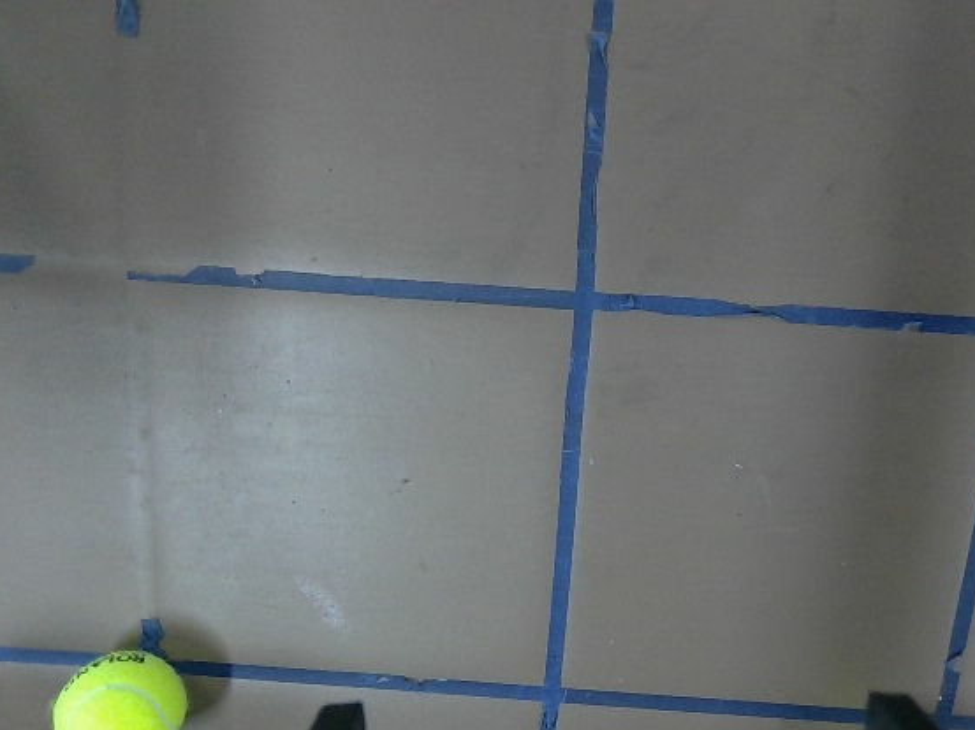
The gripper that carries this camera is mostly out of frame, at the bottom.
- sideways offset of the tennis ball at pixel (120,708) from fingertips (cm; positive means left): 24.7
- forward reach from the gripper tips to the tennis ball at pixel (120,708) (cm): 27.2
